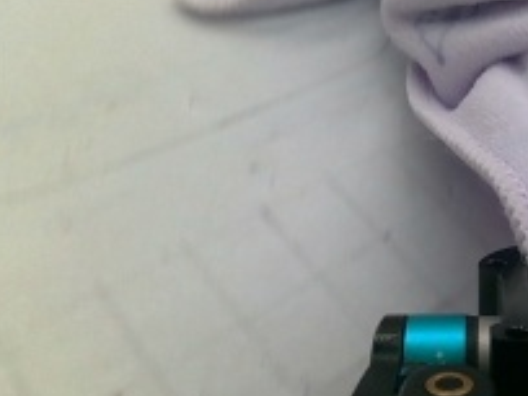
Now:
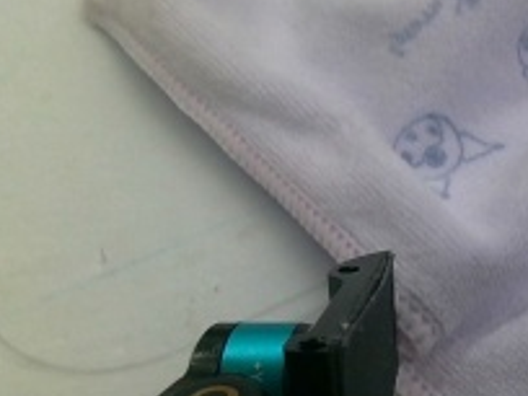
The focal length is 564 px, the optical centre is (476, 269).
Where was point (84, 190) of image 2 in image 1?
out of view
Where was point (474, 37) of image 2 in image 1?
out of view
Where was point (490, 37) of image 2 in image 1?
out of view
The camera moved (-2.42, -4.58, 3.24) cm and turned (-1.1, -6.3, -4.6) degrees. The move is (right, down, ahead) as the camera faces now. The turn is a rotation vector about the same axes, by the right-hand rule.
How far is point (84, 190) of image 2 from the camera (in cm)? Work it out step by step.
In image 1: out of view, so can't triangulate
Estimated depth ≈ 12.5 cm
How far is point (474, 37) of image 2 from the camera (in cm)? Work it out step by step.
In image 1: out of view, so can't triangulate
Estimated depth ≈ 12.8 cm
